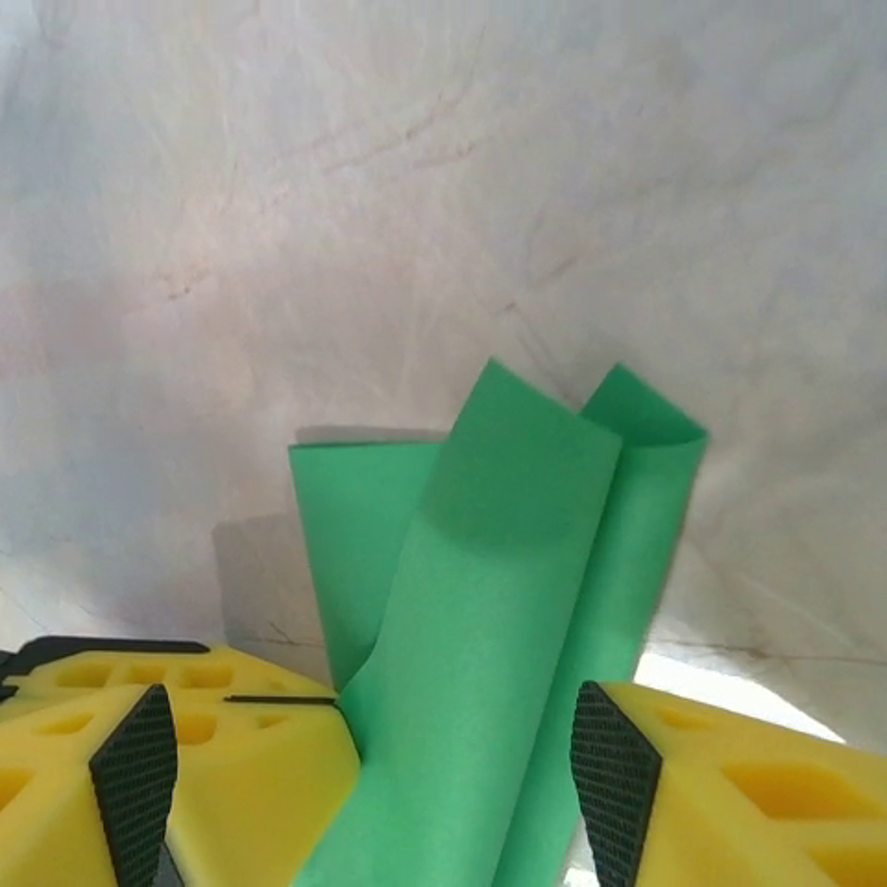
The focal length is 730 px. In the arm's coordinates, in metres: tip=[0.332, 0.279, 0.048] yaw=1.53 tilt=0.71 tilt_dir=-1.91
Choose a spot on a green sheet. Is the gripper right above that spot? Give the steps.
Green sheet: at (490, 562)
Going straight down, the gripper lands at: (474, 641)
Offset right in the image ≈ 0.002 m
Offset up in the image ≈ 0.014 m
Image right, in the arm's axes = (cos(yaw), sin(yaw)) = (cos(1.53), sin(1.53)) = (0.041, 0.999)
Image up, in the arm's axes = (-sin(yaw), cos(yaw)) = (-0.999, 0.041)
Move = offset right * image right + offset up * image up = 0.002 * (0.041, 0.999) + 0.014 * (-0.999, 0.041) = (-0.014, 0.003) m
Target = tip + move = (0.332, 0.279) + (-0.014, 0.003) = (0.318, 0.282) m
Distance to move = sqrt((-0.014)^2 + 0.003^2) = 0.014 m
Lined up (within 0.02 m)? 0.014 < 0.02, so yes
